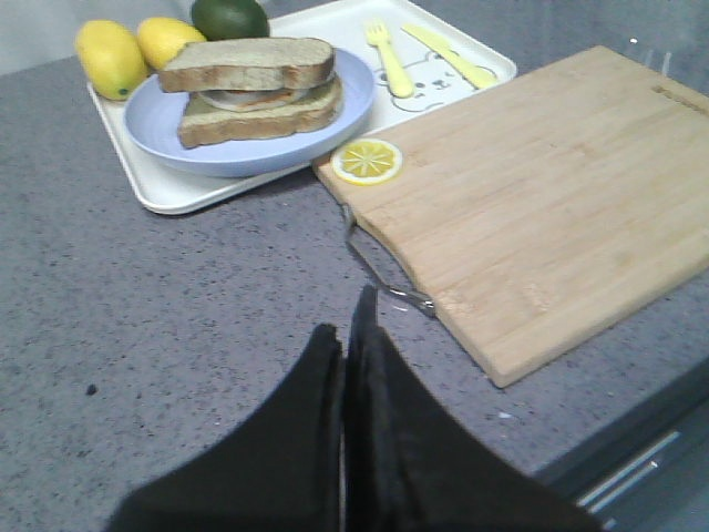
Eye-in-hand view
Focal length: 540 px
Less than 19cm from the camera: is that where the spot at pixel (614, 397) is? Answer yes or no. No
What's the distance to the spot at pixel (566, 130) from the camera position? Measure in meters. Approximately 0.452m.
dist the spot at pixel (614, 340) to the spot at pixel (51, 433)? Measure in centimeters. They're about 33.1cm apart.
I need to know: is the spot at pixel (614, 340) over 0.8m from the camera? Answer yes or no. No
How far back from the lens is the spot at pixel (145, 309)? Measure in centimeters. Roughly 37.0cm from the viewpoint.
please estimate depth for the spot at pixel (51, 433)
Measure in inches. That's 12.2in.
